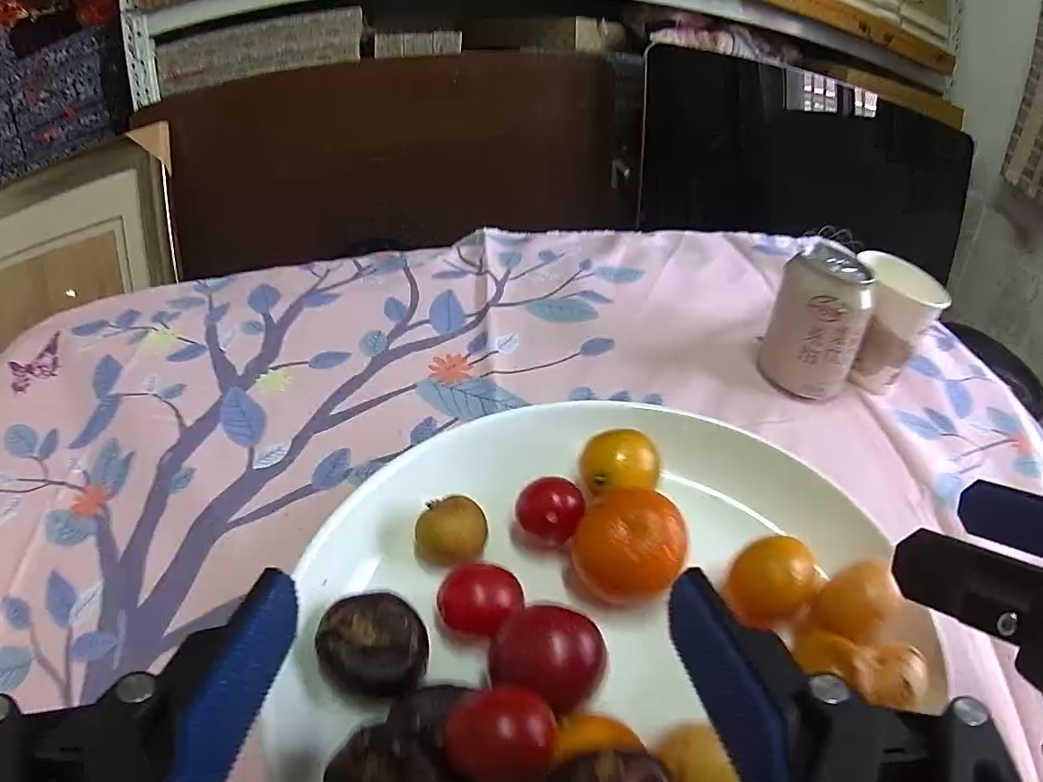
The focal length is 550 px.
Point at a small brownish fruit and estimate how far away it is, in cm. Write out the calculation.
Location: (452, 529)
Edge pixels: (414, 531), (488, 531)
Span in the image = 488 − 414 = 74 px
Actual span ≈ 2.9 cm
Distance = focal length × actual span / span in the image = 550 × 2.9 / 74 = 21.6 cm
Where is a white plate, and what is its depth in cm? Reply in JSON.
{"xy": [777, 471], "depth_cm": 23.5}
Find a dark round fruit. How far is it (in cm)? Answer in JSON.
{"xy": [371, 643], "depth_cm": 17.2}
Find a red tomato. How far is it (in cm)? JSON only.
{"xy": [546, 647], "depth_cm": 15.8}
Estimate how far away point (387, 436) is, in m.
0.289
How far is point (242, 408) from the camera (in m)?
0.303
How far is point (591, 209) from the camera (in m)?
1.000
